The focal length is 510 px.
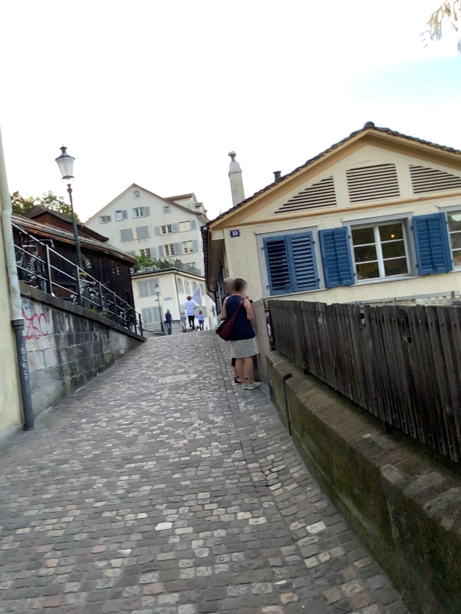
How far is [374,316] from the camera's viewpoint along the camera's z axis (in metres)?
2.44

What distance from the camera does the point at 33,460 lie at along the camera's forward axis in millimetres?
4816

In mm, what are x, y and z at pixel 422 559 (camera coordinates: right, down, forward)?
(712, 953, 1875)

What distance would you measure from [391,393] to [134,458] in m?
2.91

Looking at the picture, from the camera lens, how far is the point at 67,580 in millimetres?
2682

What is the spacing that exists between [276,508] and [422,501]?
1554 millimetres

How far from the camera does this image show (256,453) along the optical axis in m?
4.38

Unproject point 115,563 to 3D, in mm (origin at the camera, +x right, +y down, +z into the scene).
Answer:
(-628, 1450, 2799)

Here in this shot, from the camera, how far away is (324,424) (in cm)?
310

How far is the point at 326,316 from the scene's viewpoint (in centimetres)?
331

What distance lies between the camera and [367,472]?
2447mm

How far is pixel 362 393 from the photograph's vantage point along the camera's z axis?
9.39 feet

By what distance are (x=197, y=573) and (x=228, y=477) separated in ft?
4.24

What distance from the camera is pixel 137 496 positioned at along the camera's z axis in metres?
3.71

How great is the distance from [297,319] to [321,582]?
2120 millimetres

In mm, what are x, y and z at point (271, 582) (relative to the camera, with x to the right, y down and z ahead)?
(205, 1381, 2486)
